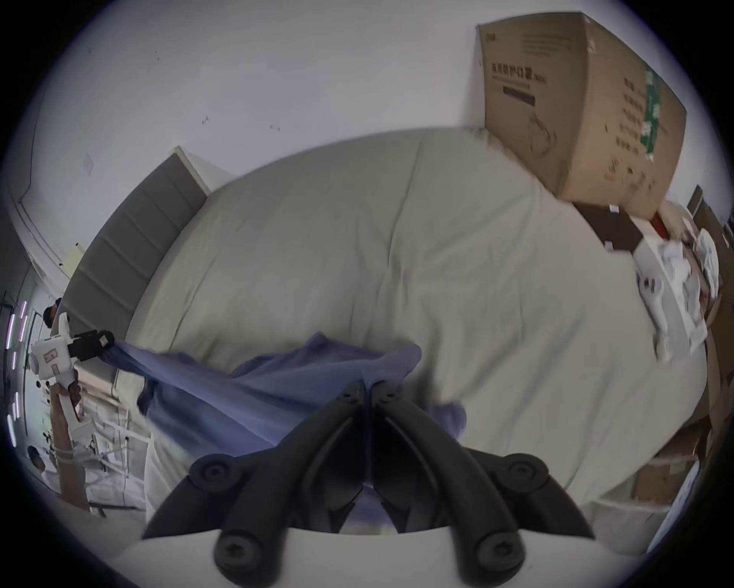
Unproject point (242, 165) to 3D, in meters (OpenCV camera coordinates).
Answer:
(-0.663, -0.687, 0.900)

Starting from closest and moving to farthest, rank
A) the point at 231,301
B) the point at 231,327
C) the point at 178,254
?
1. the point at 231,327
2. the point at 231,301
3. the point at 178,254

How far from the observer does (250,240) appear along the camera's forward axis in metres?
0.508

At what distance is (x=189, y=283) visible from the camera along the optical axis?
0.498 m

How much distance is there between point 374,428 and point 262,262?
1.476 ft

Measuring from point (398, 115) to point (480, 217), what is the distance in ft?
2.293

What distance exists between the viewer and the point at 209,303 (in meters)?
0.423

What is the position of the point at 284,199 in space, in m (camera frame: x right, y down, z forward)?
(-0.249, -0.285, 0.585)

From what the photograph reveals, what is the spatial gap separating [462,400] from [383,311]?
162 millimetres

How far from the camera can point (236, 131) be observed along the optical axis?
2.409ft

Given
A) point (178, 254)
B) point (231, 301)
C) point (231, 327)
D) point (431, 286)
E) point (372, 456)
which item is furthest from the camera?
point (178, 254)

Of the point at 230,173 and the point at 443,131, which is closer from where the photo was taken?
the point at 443,131

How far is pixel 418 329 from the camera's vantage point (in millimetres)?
284

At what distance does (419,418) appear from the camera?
71 millimetres

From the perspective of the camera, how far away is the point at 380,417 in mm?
80

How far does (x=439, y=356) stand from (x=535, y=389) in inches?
5.50

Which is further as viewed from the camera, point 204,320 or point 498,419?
point 204,320

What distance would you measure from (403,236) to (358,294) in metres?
0.140

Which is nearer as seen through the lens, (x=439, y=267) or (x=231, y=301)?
(x=439, y=267)

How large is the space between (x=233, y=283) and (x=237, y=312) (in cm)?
9.2

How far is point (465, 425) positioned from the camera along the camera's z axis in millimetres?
205

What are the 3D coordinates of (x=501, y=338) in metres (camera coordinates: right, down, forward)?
(0.179, 0.059, 0.250)

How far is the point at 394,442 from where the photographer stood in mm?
69
